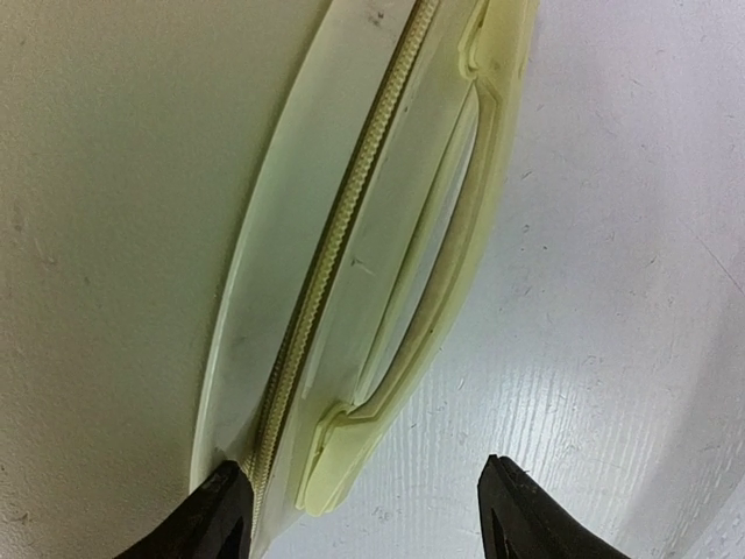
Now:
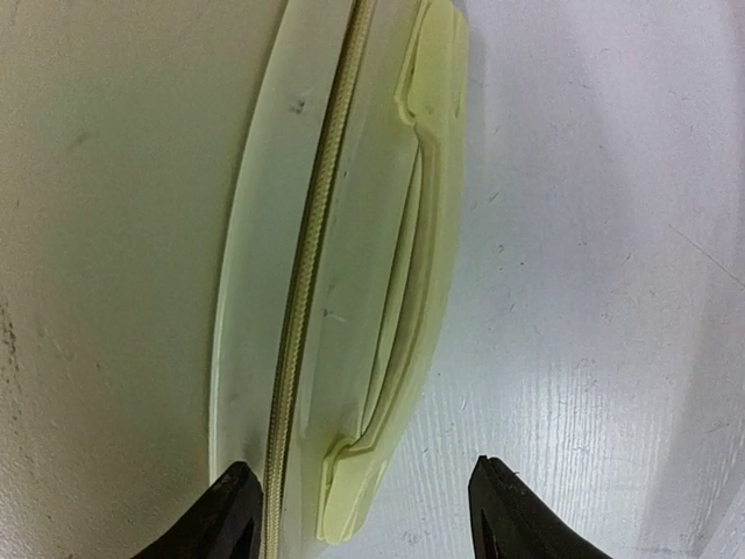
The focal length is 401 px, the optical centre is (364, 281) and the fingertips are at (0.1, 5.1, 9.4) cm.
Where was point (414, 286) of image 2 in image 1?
[451, 247]
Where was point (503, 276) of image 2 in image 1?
[523, 257]
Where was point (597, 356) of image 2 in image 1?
[605, 356]
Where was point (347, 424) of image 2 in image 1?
[345, 388]
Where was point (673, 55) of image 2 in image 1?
[726, 72]
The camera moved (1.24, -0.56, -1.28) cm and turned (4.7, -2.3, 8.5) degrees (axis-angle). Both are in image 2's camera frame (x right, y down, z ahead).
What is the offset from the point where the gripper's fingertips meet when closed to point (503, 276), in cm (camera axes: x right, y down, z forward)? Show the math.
In image 1: (523, 257)
Lens distortion: too large to triangulate
Depth ≈ 18.8 cm
Right of the camera ≈ 6.8 cm
Down from the camera ≈ -0.2 cm
From the fingertips = (right, down, depth) - fingertips = (6.8, -0.2, 18.8) - (0.1, 5.1, 9.4) = (6.7, -5.3, 9.4) cm
Between the fingers? no
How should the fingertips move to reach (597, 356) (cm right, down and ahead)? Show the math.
In image 1: (605, 356)
Lens distortion: too large to triangulate
Depth ≈ 16.7 cm
Right of the camera ≈ 11.1 cm
Down from the camera ≈ 3.6 cm
From the fingertips = (right, down, depth) - fingertips = (11.1, 3.6, 16.7) - (0.1, 5.1, 9.4) = (11.0, -1.5, 7.3) cm
Between the fingers? no
